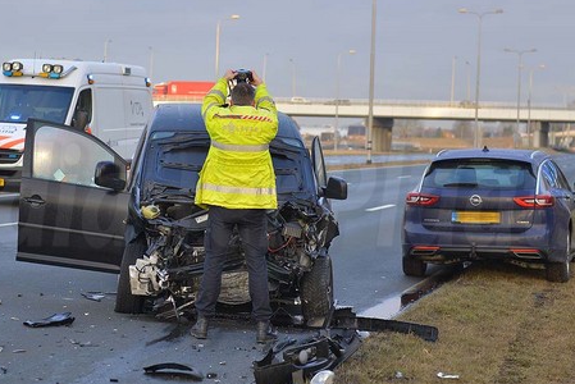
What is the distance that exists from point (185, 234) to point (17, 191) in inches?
590

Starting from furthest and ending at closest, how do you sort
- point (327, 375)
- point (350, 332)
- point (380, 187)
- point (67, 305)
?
point (380, 187), point (67, 305), point (350, 332), point (327, 375)

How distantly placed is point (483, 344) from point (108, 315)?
331cm

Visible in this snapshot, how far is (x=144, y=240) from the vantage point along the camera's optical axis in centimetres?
1035

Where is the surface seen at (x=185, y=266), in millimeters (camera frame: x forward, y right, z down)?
(9911, -860, 629)

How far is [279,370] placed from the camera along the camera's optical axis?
24.6 feet

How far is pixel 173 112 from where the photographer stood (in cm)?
1143

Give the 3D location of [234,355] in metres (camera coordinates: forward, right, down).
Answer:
(8.82, -0.39, 1.22)

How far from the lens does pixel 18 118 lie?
23722 millimetres

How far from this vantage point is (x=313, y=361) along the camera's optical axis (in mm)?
7776

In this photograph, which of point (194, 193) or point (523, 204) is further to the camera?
point (523, 204)

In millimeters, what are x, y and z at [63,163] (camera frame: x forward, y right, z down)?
(11233, -2137, -275)

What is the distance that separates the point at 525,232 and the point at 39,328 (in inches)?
245

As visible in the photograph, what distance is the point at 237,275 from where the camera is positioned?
32.3 ft

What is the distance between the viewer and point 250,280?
9427 millimetres

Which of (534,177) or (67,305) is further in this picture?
(534,177)

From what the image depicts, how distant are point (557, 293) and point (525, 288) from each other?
0.41 m

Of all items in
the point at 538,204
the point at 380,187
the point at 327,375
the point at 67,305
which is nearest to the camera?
the point at 327,375

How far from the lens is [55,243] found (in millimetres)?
10968

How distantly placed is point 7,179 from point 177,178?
13256 millimetres

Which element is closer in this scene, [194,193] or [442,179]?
[194,193]

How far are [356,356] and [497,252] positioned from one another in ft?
18.6

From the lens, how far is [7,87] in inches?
948
